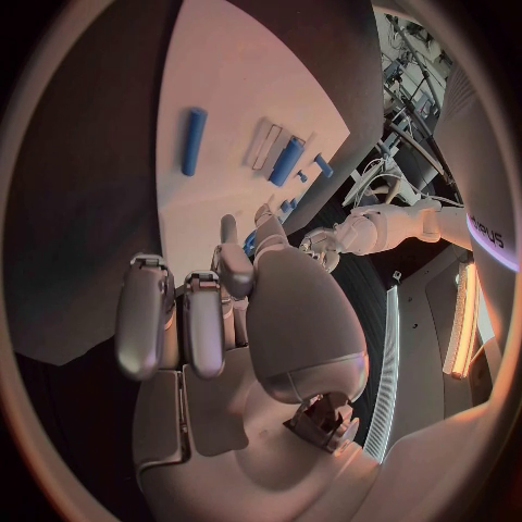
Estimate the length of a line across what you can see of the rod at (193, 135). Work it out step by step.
Actual size ≈ 4.9 cm
Opposite edges: (188, 176), (198, 106)
Apparent size = √((198 − 188)² + (176 − 106)²) = 71 px
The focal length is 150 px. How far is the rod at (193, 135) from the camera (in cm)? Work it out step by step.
Depth = focal length × actual size ÷ apparent size = 150 × 4.9 ÷ 71 = 10.4 cm
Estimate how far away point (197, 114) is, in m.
0.08
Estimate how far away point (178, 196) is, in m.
0.15
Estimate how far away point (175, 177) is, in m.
0.12
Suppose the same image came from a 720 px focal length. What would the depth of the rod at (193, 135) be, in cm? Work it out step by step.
Depth = focal length × actual size ÷ apparent size = 720 × 4.9 ÷ 71 = 49.7 cm
